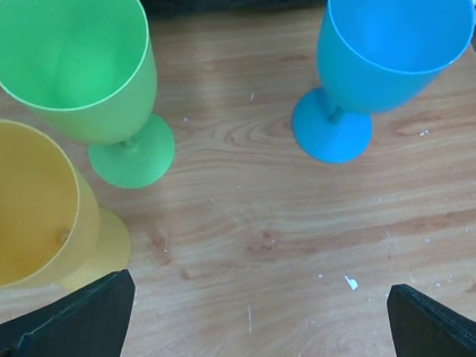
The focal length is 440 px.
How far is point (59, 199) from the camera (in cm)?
29.8
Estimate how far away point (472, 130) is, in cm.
42.1
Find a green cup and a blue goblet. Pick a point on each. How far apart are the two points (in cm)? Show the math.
Green cup: at (67, 40), depth ~ 28.0 cm
Blue goblet: at (398, 20), depth ~ 29.9 cm
Offset in the image plane ~ 21.9 cm
Depth offset = 29.9 - 28.0 = 1.9 cm
Straight-line distance = sqrt(offset in the image plane**2 + depth offset**2) = sqrt(21.9**2 + 1.9**2) = 22.0 cm
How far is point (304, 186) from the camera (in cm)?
39.7
